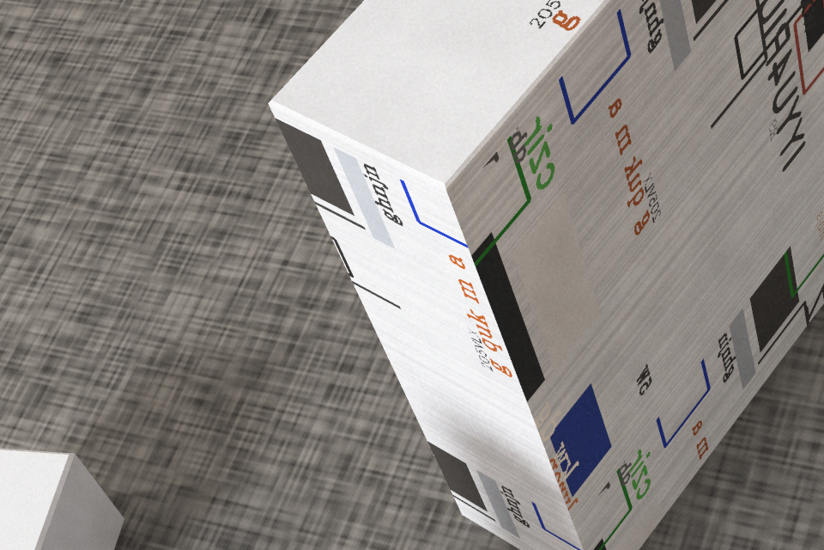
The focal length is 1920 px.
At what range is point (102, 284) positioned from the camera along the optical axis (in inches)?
29.31

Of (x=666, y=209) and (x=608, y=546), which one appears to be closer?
(x=666, y=209)

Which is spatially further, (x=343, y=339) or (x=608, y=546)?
(x=343, y=339)

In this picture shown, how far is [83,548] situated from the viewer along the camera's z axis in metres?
0.65

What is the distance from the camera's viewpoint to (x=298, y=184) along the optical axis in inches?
29.50

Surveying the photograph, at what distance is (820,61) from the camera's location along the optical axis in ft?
1.89

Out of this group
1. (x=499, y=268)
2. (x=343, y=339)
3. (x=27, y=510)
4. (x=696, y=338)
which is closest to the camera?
(x=499, y=268)

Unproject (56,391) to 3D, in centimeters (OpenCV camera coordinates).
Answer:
(-13.4, 4.4, 71.9)

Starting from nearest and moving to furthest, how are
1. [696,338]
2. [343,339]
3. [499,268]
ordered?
[499,268] < [696,338] < [343,339]

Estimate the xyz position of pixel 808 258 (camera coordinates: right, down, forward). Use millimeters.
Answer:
(130, -5, 629)

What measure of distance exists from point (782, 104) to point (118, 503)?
27.6cm

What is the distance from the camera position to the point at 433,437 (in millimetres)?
598

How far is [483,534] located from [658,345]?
0.11 meters

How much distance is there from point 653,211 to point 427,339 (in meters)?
0.07

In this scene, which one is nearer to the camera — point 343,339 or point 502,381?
point 502,381

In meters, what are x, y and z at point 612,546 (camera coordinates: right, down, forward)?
(0.063, 0.085, 0.601)

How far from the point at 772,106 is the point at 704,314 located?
0.07 meters

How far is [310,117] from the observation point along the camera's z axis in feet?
1.54

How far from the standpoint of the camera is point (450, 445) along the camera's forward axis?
1.945ft

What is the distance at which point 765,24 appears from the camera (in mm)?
538

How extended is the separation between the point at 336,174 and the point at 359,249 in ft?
0.12

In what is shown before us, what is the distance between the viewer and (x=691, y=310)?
1.889 feet

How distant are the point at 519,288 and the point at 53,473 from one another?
8.46 inches
